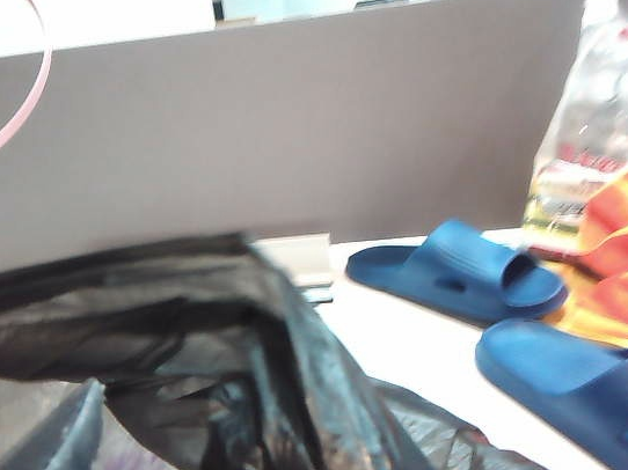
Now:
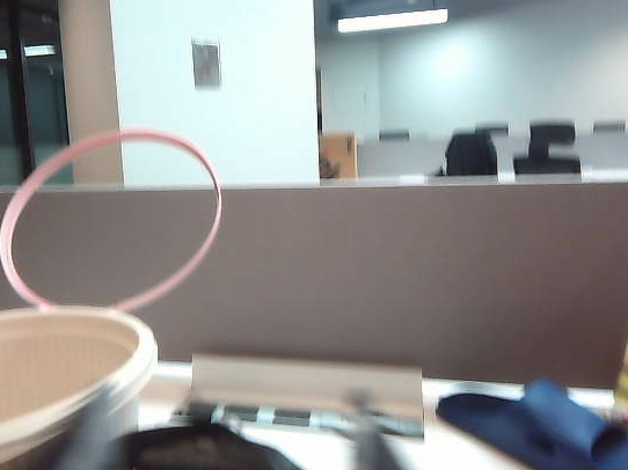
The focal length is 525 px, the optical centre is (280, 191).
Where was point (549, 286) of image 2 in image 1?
[453, 124]
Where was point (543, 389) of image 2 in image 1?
[451, 225]
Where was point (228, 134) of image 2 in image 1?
[111, 22]
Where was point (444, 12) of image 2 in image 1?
out of view
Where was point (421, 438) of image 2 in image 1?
[329, 297]
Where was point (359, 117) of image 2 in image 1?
[263, 5]
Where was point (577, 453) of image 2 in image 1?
[487, 285]
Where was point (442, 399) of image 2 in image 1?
[349, 259]
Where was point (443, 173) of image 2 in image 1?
hidden
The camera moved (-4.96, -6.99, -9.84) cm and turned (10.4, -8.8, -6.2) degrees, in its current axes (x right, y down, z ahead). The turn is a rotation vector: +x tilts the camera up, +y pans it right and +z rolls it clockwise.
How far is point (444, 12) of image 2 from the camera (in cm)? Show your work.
Match in image 1: out of view, so can't triangulate
Estimated depth ≈ 554.8 cm
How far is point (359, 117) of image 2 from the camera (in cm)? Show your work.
Match in image 1: (263, 5)
Lens distortion: small
Corrected for the turn = (263, 5) rotated by (-10.4, 8.8, 6.2) degrees = (357, 109)
Disparity in y = 109 - 117 = -8 px, too small to triangulate
Estimated depth ≈ 615.1 cm
